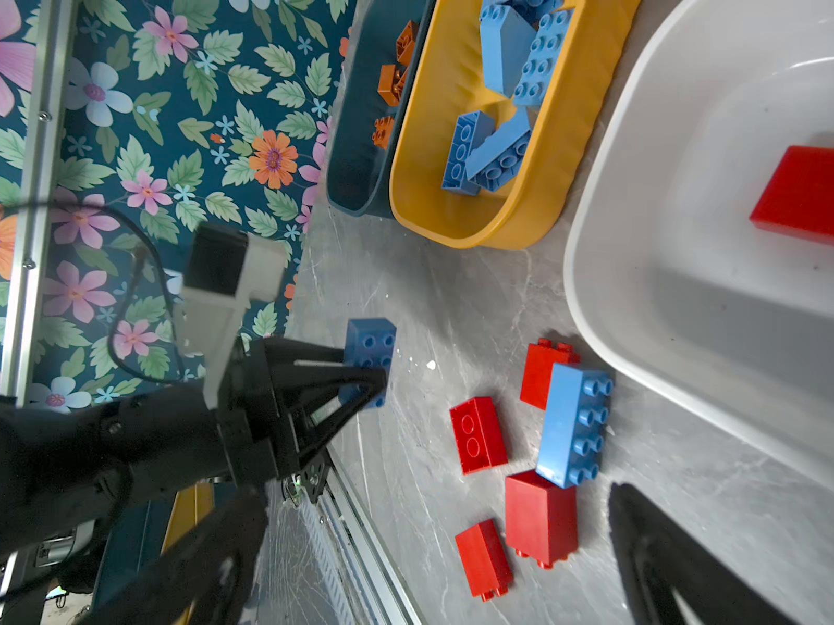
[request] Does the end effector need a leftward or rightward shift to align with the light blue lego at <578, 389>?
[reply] right
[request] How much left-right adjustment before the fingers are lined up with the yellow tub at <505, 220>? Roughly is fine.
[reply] right by 0.05 meters
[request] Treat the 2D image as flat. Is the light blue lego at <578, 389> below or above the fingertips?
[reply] above
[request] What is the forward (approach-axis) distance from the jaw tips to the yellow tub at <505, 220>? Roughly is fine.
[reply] 0.15 meters
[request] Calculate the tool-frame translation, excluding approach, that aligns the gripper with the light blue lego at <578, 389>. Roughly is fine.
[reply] right by 0.09 meters, down by 0.04 meters
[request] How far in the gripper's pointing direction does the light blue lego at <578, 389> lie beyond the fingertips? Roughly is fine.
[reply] 0.10 meters
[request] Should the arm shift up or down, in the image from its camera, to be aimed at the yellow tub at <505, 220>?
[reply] up
